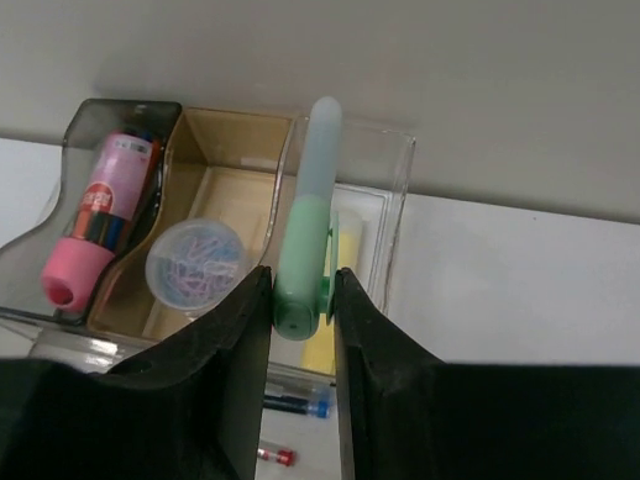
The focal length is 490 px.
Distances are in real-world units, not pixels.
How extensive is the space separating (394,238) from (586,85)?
0.495ft

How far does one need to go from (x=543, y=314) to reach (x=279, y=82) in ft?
0.73

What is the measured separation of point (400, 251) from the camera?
340 mm

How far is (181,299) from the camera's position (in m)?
0.28

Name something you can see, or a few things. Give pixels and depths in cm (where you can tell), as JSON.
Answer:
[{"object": "clear box", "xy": [399, 179]}, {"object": "green marker", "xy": [308, 235], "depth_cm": 14.9}]

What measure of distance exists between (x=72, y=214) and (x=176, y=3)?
6.40 inches

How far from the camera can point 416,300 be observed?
0.32 meters

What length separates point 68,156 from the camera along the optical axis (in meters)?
0.33

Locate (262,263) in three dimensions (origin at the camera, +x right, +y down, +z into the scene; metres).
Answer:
(-0.035, 0.014, 0.300)

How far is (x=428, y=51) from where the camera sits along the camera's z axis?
244 mm

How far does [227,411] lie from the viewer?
0.09 metres

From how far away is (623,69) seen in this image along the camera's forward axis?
8.97 inches

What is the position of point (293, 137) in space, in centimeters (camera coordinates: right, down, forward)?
(-1.7, -6.7, 31.6)

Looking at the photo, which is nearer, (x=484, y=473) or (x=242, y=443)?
(x=484, y=473)

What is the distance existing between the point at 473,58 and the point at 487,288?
15.2cm

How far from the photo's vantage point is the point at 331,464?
281 mm

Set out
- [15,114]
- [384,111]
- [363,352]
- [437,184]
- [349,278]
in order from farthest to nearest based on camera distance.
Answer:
[15,114] → [437,184] → [384,111] → [349,278] → [363,352]

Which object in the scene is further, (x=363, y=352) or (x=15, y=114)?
(x=15, y=114)
